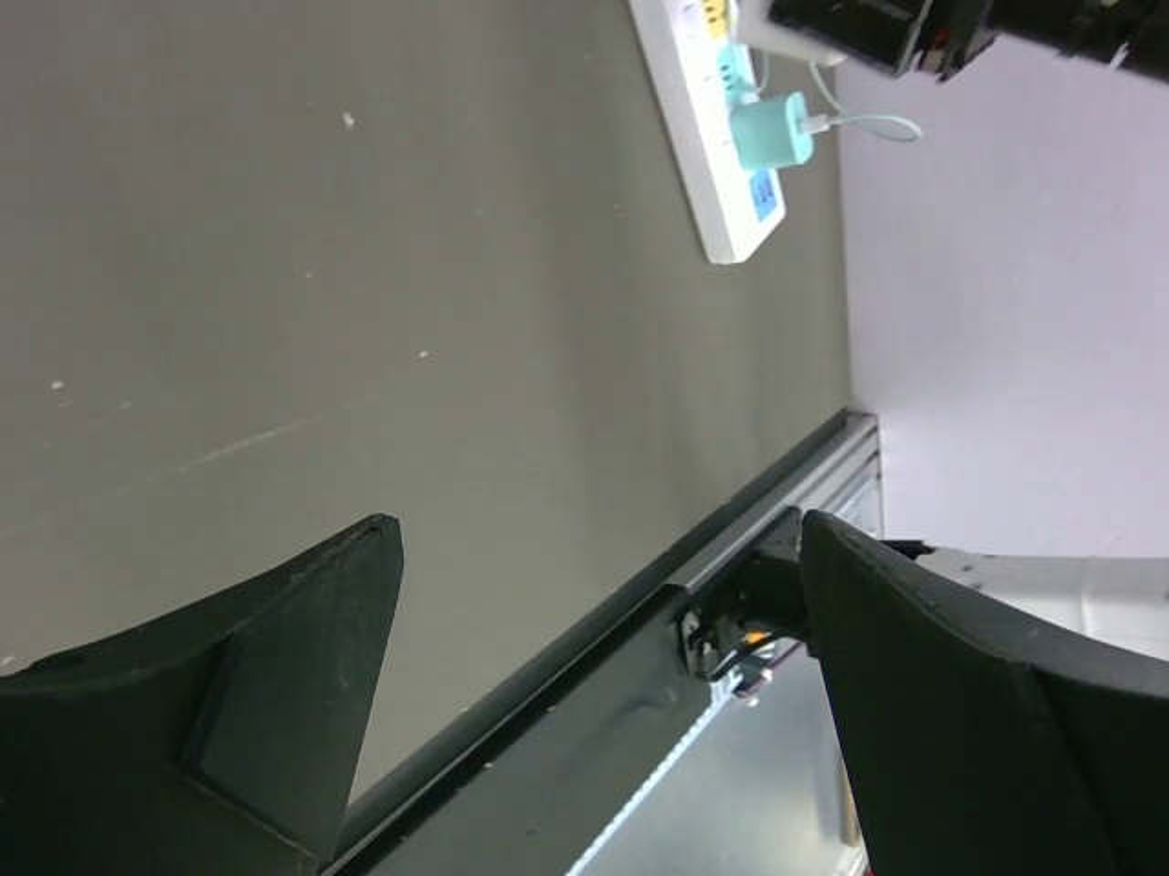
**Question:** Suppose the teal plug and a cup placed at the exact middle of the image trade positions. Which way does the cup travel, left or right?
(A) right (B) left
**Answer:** (A)

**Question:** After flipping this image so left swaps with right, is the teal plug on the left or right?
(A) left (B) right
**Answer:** (A)

